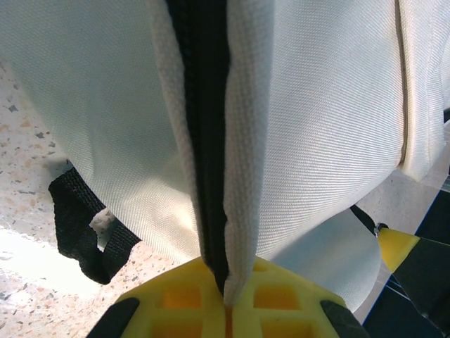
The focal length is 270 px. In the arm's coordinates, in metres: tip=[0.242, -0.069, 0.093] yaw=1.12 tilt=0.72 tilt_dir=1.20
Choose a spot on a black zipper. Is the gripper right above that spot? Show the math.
Black zipper: pixel (199, 20)
Spot straight below the gripper: (160, 210)
Offset right in the picture ~ -0.017 m (measured in the arm's xy plane; from this camera angle, the point appears right of the landing spot)
Offset up in the picture ~ 0.073 m
Picture right, in the arm's axes = (cos(yaw), sin(yaw)) = (cos(1.12), sin(1.12)) = (0.436, 0.900)
Picture up, in the arm's axes = (-sin(yaw), cos(yaw)) = (-0.900, 0.436)
Move = offset right * picture right + offset up * picture up = -0.017 * (0.436, 0.900) + 0.073 * (-0.900, 0.436) = (-0.073, 0.017) m
Target = tip + move = (0.242, -0.069) + (-0.073, 0.017) = (0.169, -0.052) m
Distance to move = sqrt((-0.073)**2 + 0.017**2) = 0.075 m
Lined up (within 0.02 m)? 0.075 >= 0.02, so no
